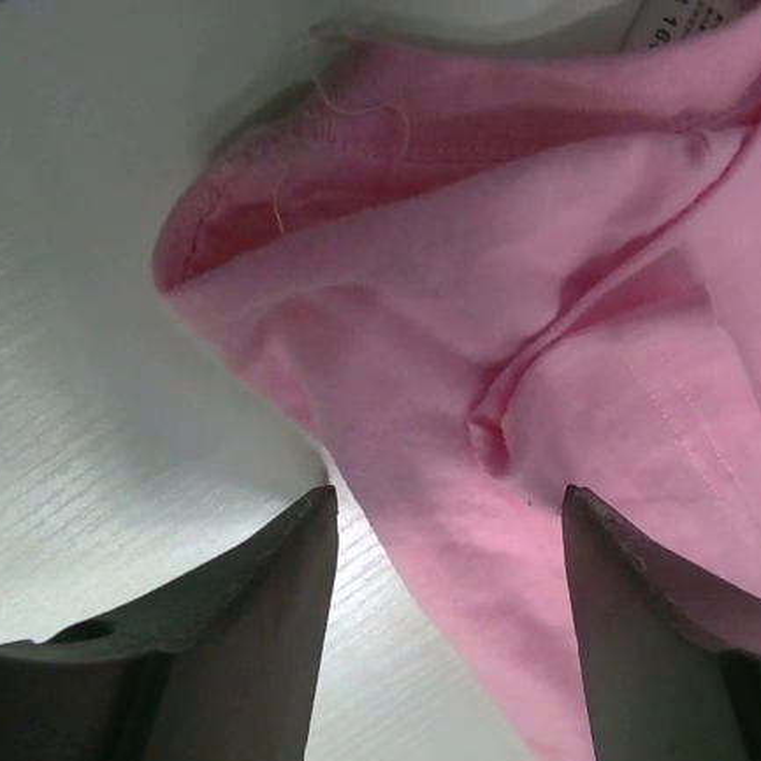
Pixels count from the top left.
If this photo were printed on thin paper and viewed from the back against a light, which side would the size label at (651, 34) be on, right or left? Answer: left
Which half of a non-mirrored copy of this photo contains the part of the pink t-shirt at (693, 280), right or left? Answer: right
